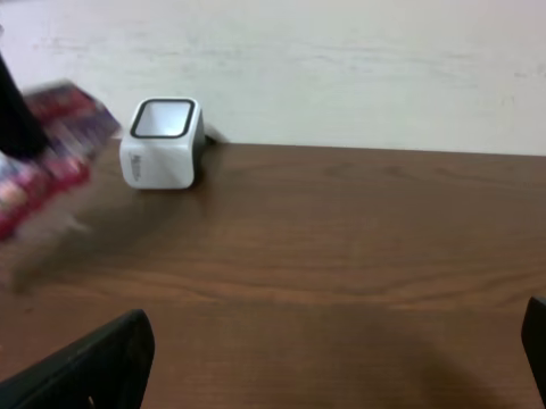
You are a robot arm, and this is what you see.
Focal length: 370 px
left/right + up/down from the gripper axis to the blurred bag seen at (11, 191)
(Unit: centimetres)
left 23.6, down 3.4
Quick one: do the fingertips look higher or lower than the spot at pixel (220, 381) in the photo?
higher
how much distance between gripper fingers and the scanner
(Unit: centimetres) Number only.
42.2
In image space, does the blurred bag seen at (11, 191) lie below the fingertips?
no
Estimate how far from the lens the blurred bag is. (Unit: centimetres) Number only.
27.1
